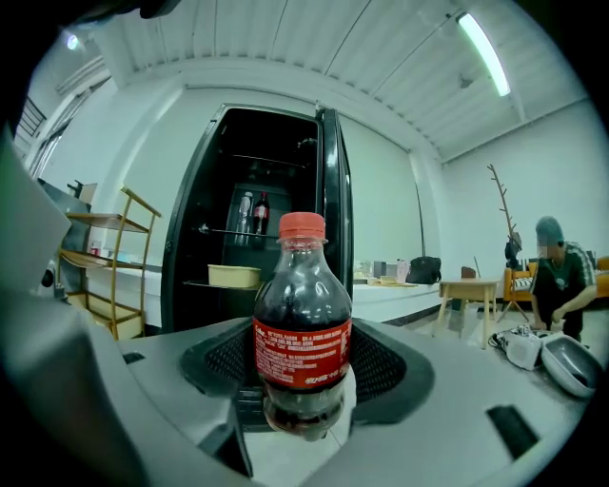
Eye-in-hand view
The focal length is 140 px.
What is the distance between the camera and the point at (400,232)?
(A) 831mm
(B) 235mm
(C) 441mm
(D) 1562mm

(D) 1562mm

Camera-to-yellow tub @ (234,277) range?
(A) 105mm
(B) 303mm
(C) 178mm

(B) 303mm

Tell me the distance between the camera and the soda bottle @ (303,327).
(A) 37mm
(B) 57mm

(B) 57mm

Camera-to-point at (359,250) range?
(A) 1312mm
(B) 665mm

(A) 1312mm

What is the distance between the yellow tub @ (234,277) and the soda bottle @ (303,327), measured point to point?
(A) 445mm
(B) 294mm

(B) 294mm

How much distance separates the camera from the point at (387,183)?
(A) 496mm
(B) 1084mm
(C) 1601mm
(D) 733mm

(C) 1601mm

